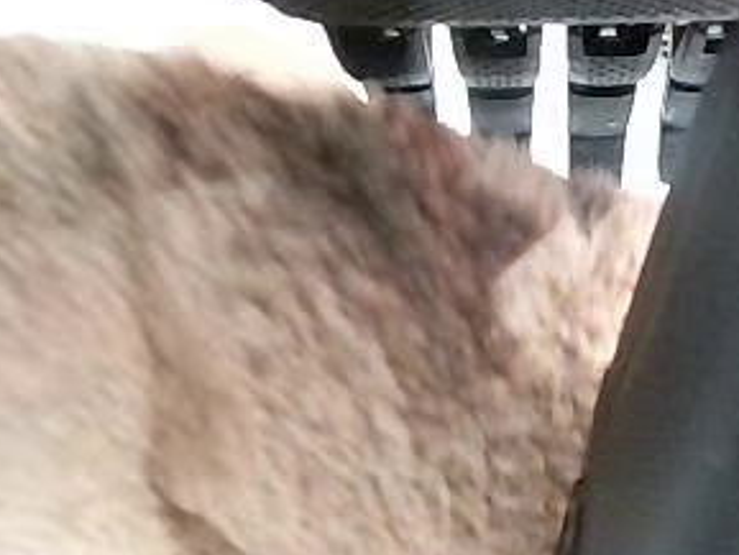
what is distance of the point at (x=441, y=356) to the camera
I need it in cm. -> Somewhere near 8.9 cm.
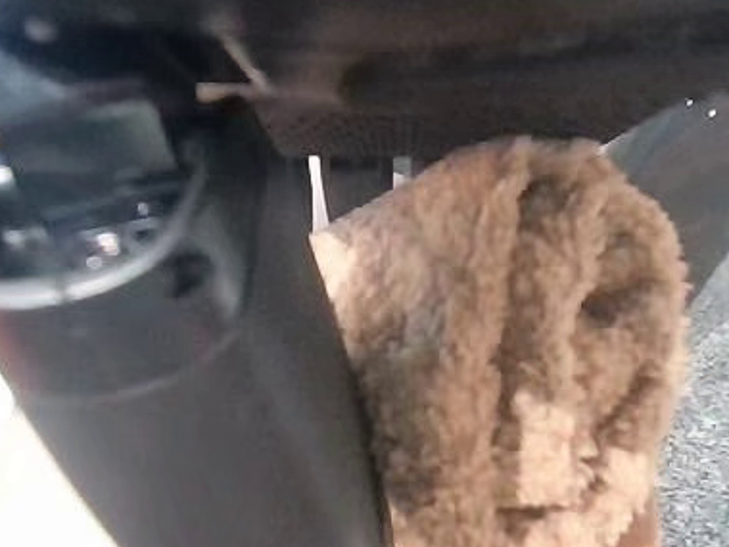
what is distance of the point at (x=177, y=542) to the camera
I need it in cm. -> Somewhere near 6.9 cm.
